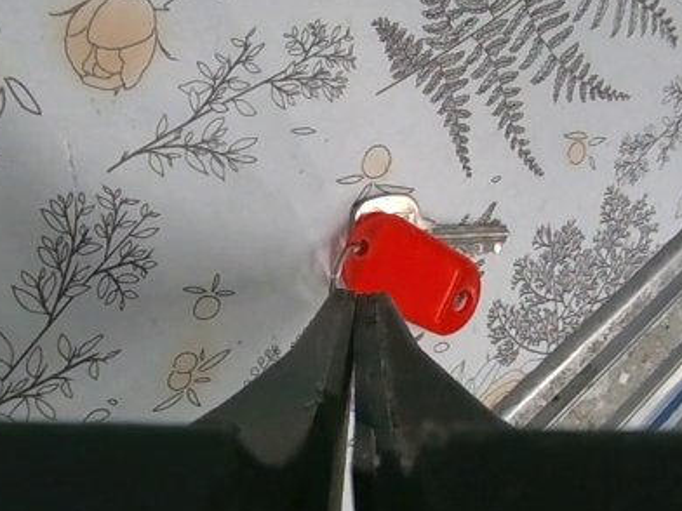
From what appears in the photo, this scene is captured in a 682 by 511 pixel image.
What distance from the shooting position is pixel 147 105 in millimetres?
130

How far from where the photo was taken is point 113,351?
0.138 m

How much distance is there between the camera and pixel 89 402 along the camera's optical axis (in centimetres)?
13.8

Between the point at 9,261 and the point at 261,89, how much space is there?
59mm

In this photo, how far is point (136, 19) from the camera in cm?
12.5

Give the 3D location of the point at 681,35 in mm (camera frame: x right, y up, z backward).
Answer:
(112, 72, -213)

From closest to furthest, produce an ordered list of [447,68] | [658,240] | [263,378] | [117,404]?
[263,378]
[117,404]
[447,68]
[658,240]

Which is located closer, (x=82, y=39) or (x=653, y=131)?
(x=82, y=39)

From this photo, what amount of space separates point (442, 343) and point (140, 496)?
16.0 cm

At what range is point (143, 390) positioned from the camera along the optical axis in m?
0.144

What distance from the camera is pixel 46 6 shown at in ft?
0.382

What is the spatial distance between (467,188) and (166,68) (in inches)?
3.35

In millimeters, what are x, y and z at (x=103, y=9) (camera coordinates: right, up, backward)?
(-43, 45, -121)

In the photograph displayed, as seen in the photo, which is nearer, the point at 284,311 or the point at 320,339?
the point at 320,339

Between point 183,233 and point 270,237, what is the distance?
0.066 ft

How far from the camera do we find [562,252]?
0.677ft

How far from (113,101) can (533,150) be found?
11.5 centimetres

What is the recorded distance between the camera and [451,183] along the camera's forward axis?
0.175m

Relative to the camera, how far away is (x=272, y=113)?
0.144 m

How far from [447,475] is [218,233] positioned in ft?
0.384

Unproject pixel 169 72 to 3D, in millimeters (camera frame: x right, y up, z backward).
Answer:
(-33, 36, -130)

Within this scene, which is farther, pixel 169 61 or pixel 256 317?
pixel 256 317

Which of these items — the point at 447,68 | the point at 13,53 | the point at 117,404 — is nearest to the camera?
the point at 13,53
